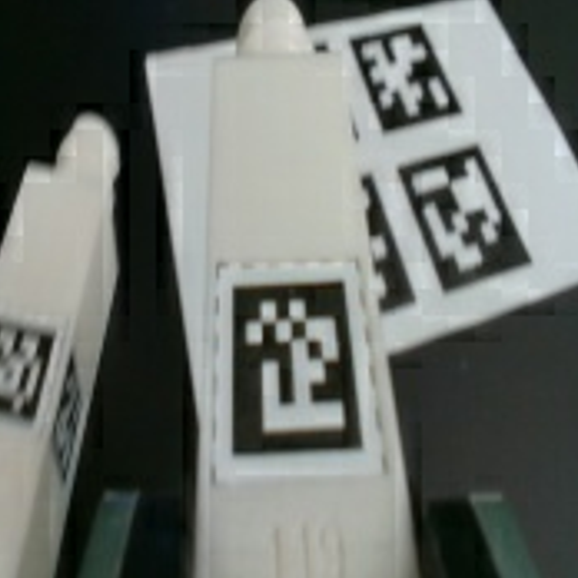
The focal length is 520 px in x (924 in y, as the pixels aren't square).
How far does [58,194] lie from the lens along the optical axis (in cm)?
18.9

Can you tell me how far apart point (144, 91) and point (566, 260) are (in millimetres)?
209

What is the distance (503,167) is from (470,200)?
26mm

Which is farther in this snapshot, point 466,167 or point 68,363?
point 466,167

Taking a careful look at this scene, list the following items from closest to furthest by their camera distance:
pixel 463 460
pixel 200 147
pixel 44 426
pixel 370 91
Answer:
pixel 44 426 < pixel 463 460 < pixel 200 147 < pixel 370 91

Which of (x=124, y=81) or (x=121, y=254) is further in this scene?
(x=124, y=81)

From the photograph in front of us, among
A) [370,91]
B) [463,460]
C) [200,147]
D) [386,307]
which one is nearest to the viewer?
[463,460]

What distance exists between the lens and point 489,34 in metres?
0.315

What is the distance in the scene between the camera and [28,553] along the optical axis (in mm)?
147

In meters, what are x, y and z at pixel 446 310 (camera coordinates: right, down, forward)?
(0.068, 0.005, 0.232)

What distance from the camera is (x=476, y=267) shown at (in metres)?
0.243

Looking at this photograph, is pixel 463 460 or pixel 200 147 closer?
pixel 463 460

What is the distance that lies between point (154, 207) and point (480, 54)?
7.64 inches

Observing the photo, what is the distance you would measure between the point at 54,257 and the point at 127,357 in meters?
0.037

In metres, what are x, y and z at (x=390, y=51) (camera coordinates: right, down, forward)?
(0.058, -0.076, 0.299)

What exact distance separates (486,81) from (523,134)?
0.027 meters

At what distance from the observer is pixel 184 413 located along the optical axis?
0.198 meters

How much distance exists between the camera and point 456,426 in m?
0.210

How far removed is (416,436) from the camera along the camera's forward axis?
8.12 inches

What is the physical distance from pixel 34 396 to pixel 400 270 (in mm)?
151

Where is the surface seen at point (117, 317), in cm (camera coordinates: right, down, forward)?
(-6.9, 0.6, 21.0)

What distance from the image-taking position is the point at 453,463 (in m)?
0.204

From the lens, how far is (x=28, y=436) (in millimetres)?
153
